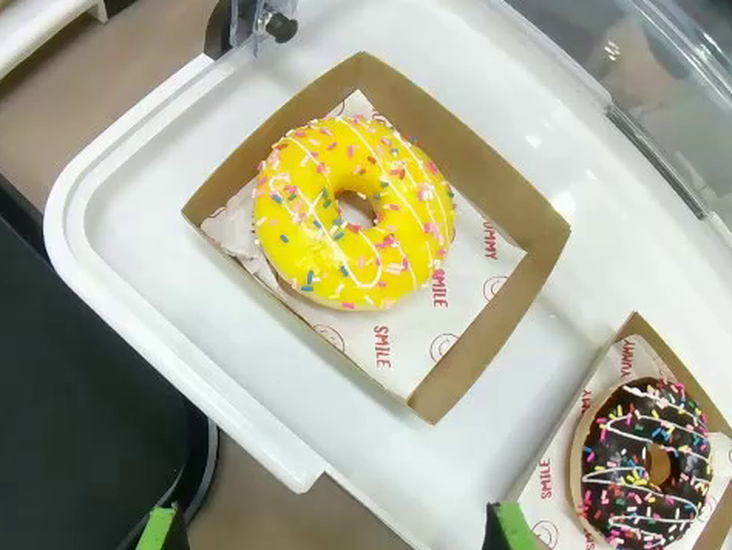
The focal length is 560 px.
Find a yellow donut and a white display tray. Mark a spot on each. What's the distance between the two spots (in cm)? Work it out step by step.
Yellow donut: at (352, 268), depth: about 23.3 cm
White display tray: at (311, 419), depth: about 25.0 cm
Gap in the image plane: about 6.8 cm
Depth gap = 25.0 - 23.3 = 1.7 cm
Distance = sqrt(gap in the image plane^2 + depth gap^2) = sqrt(6.8^2 + 1.7^2) = 7.0 cm
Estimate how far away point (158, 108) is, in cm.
24.6
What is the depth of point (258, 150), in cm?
24.8
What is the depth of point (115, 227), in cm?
24.6
